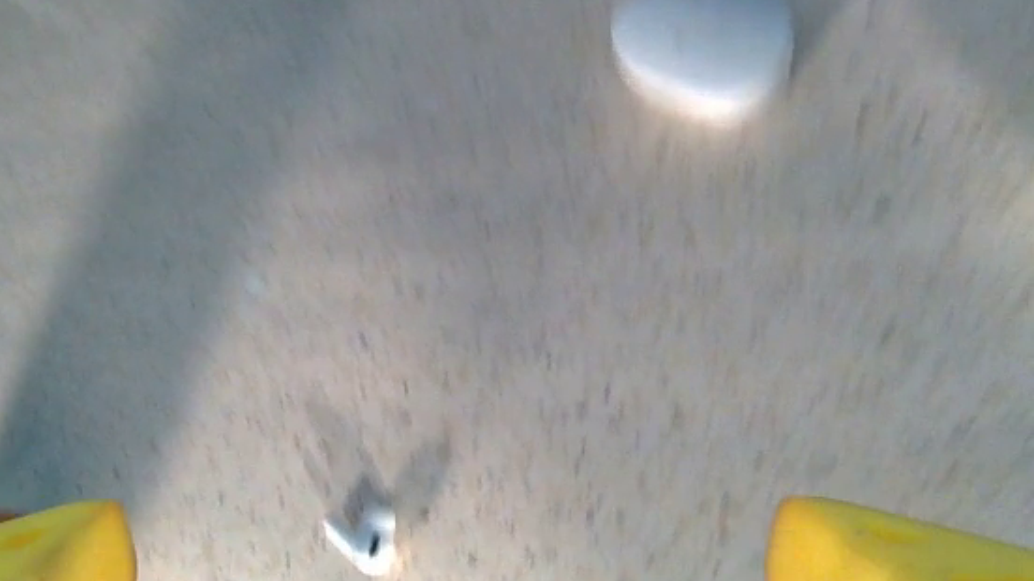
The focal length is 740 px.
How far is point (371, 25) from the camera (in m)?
0.345
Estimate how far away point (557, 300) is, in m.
0.262
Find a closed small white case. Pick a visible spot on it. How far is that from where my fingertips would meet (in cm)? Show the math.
Where the fingertips would meet: pixel (448, 538), depth: about 9.3 cm
Closed small white case: pixel (703, 38), depth: about 23.0 cm
Ahead = object depth - fingertip depth = 23.0 - 9.3 = 13.7 cm
Right of the fingertips: about 8.3 cm
Down from the fingertips: about -10.6 cm
Distance = sqrt(ahead^2 + right^2 + down^2) = sqrt(13.7^2 + 8.3^2 + (-10.6)^2) = 19.2 cm
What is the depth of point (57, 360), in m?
0.405
